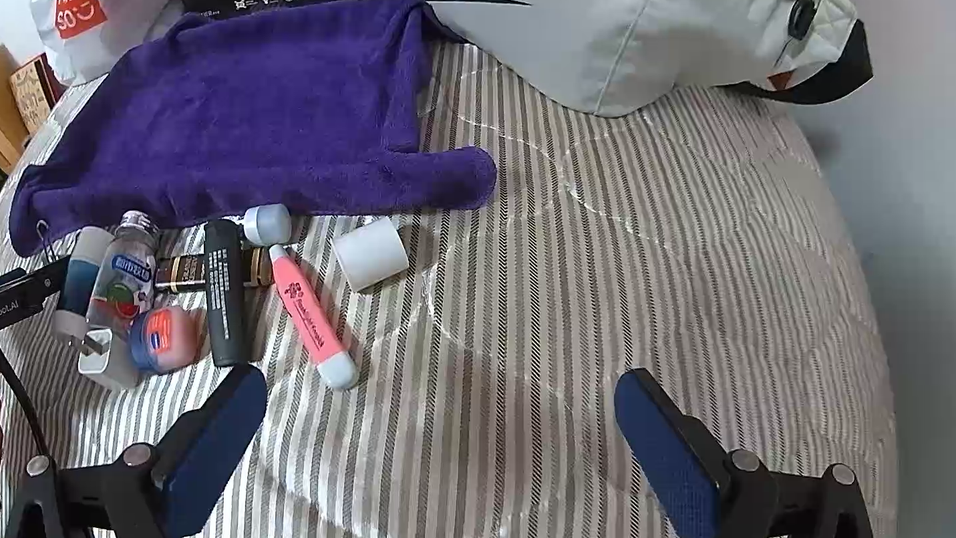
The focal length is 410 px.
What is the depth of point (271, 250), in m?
0.214
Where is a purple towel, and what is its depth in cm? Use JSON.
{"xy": [285, 105], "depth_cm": 28.1}
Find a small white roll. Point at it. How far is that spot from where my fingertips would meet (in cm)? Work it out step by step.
Where the fingertips would meet: at (443, 365), depth ~ 12.9 cm
Small white roll: at (371, 253), depth ~ 19.0 cm
Forward = object depth - fingertip depth = 19.0 - 12.9 = 6.1 cm
Right of the fingertips ~ -3.3 cm
Down from the fingertips ~ -3.6 cm
Total distance = sqrt(forward**2 + right**2 + down**2) = sqrt(6.1**2 + (-3.3)**2 + (-3.6)**2) = 7.8 cm
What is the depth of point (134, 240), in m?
0.199
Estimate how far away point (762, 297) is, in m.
0.196
